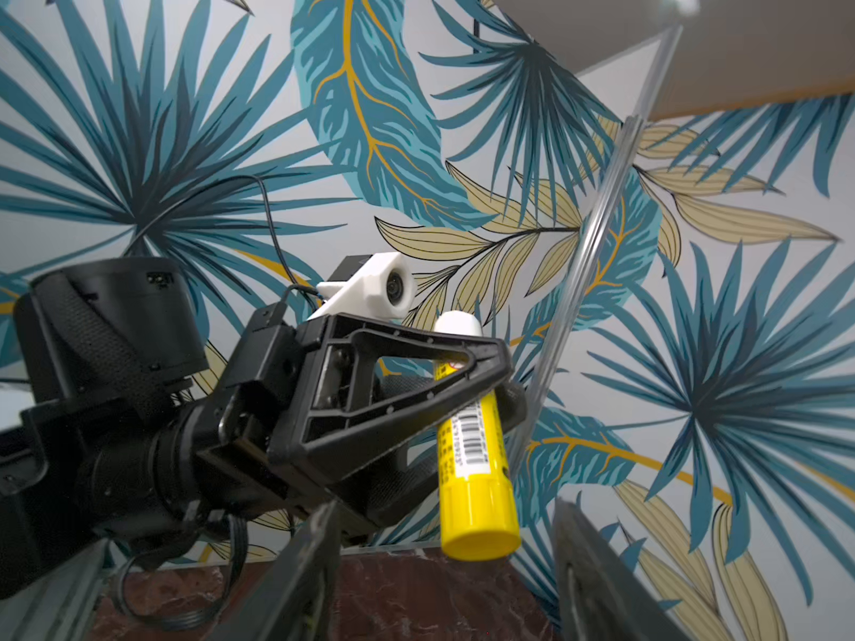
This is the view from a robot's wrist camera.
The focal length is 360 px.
Query: What is the current distance between the fingertips and the barcode label?
Options: 3.7 centimeters | 6.9 centimeters
Result: 3.7 centimeters
Query: Give the lateral move that would center the gripper on the yellow cylindrical glue stick.
Result: Right by 0.9 centimeters
